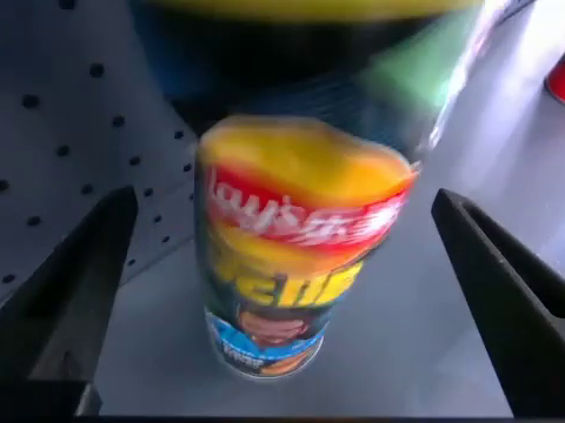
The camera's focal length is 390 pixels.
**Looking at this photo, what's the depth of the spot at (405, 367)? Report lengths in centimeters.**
21.8 centimeters.

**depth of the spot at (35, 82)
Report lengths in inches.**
5.8 inches.

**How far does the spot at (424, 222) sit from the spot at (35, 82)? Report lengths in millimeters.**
244 millimeters.

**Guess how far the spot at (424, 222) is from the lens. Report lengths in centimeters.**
27.8 centimeters.

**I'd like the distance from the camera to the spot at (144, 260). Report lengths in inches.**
9.8 inches.

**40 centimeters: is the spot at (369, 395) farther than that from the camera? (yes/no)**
No.

